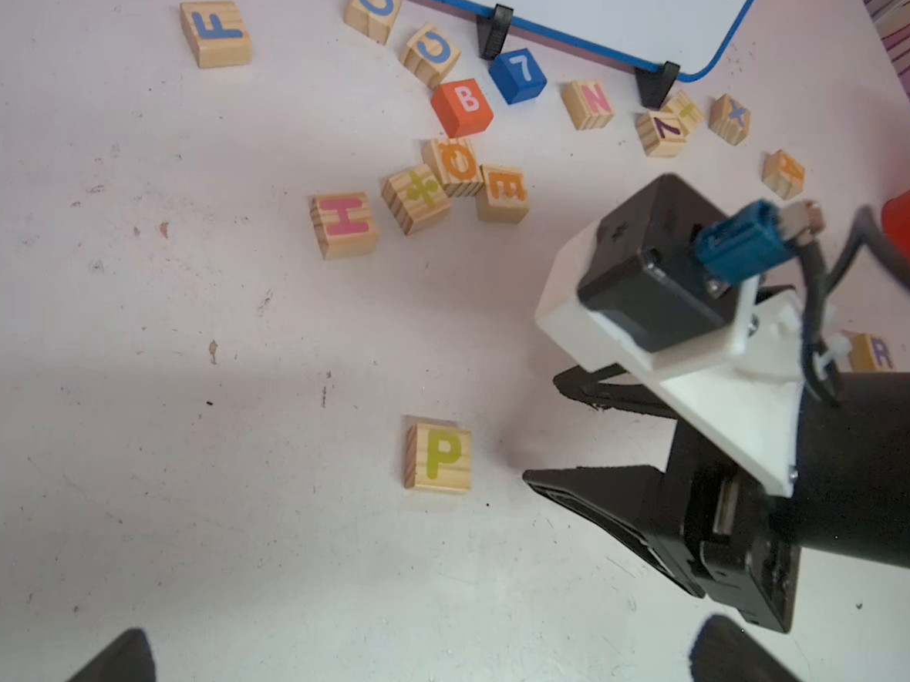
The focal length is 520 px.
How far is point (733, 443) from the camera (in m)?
0.157
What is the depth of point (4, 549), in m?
0.196
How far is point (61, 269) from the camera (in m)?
0.232
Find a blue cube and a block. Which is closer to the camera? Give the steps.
Blue cube: pixel (516, 71), depth ≈ 35.7 cm
Block: pixel (217, 35), depth ≈ 28.0 cm
Compare the depths: 28.0 < 35.7
Closer: block
